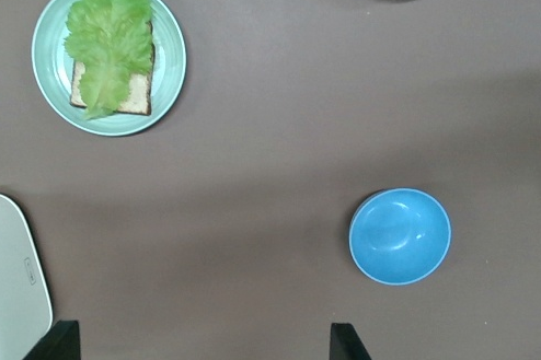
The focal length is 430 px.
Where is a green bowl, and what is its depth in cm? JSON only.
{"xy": [53, 66], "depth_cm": 55.4}
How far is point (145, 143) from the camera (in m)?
0.585
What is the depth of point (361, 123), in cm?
57.8
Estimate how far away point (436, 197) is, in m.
0.596
